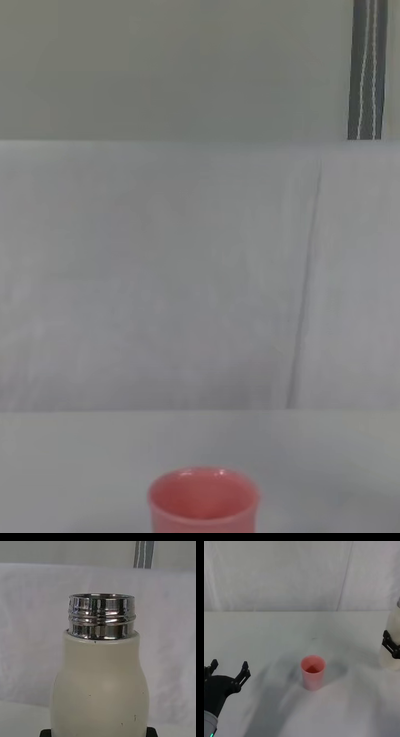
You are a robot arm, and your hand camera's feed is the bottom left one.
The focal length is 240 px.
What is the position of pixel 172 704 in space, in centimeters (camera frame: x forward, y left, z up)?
(54.8, -17.4, -15.4)

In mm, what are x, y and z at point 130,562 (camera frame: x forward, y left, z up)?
(736, -98, 228)

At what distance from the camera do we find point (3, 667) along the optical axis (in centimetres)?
59.7

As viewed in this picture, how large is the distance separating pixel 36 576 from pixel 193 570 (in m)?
0.453

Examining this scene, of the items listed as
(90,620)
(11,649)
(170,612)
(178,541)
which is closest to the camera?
(90,620)

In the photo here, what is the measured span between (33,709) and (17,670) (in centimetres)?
13.2

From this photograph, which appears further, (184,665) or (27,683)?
(27,683)

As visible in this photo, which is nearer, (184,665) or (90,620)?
(90,620)

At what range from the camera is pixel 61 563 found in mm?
782

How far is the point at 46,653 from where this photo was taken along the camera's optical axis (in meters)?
0.569

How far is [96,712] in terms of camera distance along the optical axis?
132mm

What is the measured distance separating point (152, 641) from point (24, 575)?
325 mm

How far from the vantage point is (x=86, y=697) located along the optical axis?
0.436ft

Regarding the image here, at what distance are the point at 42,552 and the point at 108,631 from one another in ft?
2.417

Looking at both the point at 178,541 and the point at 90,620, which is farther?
the point at 178,541

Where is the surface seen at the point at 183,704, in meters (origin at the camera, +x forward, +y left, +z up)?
(0.545, -0.200, -0.153)

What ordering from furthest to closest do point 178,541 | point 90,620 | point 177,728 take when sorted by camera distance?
point 178,541, point 177,728, point 90,620

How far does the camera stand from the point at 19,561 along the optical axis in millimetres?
802

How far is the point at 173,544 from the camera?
0.712 metres

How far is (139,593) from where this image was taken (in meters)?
0.513

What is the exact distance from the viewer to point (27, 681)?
23.38 inches

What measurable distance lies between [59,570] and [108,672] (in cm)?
44.1

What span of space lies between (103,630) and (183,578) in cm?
42.0
